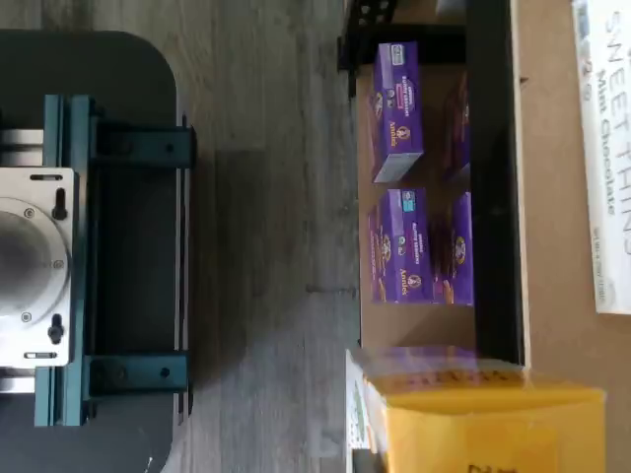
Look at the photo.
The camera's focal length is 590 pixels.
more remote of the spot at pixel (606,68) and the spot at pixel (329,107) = the spot at pixel (329,107)
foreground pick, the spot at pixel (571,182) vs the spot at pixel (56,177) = the spot at pixel (571,182)
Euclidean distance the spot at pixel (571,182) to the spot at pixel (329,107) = 78 centimeters
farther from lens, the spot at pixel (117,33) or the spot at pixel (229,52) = the spot at pixel (229,52)
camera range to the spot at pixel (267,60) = 102 centimeters
